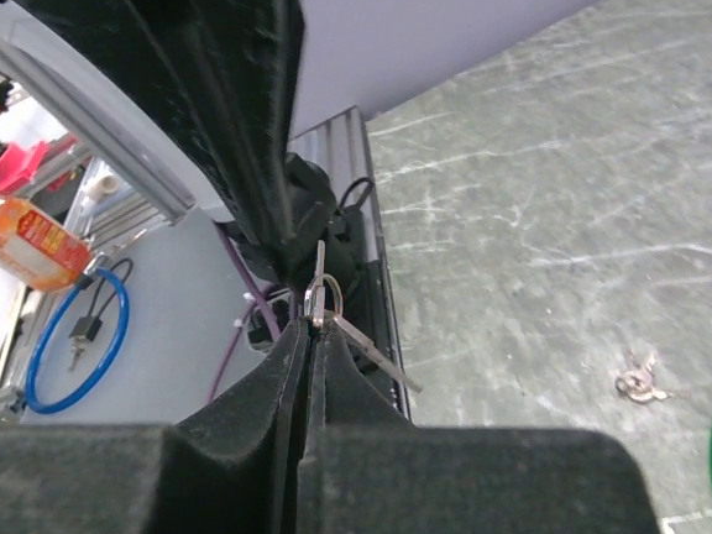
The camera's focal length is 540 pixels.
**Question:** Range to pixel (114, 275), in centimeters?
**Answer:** 72

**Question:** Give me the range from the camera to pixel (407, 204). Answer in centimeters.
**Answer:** 54

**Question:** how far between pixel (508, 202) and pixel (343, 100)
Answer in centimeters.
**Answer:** 31

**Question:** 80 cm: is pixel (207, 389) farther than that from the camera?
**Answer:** no

